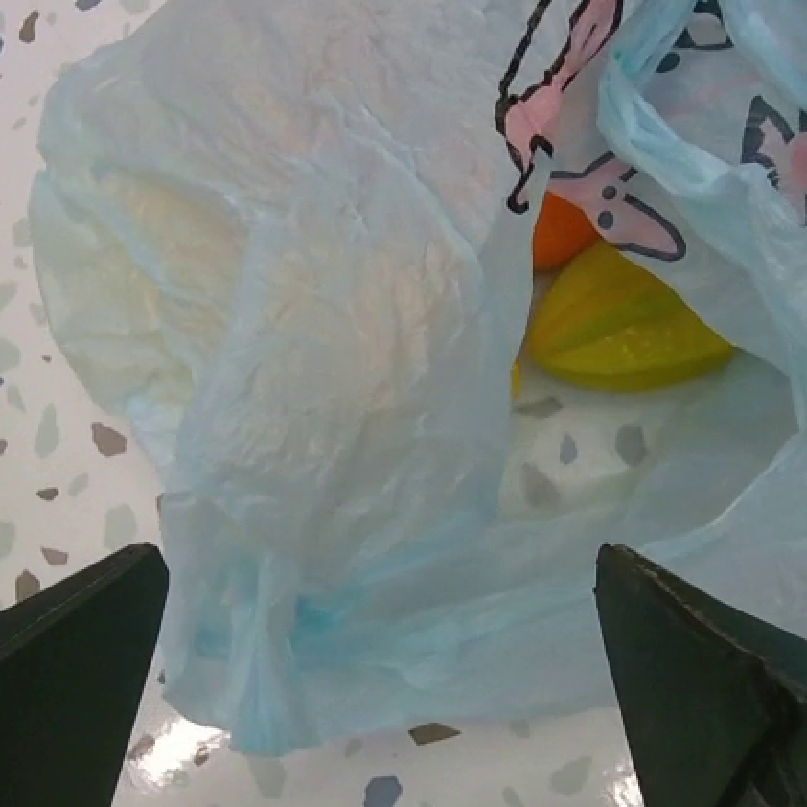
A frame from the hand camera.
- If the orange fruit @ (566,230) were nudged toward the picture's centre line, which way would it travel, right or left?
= left
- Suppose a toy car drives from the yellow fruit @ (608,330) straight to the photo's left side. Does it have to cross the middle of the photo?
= yes
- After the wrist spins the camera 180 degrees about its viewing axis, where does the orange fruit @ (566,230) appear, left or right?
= left
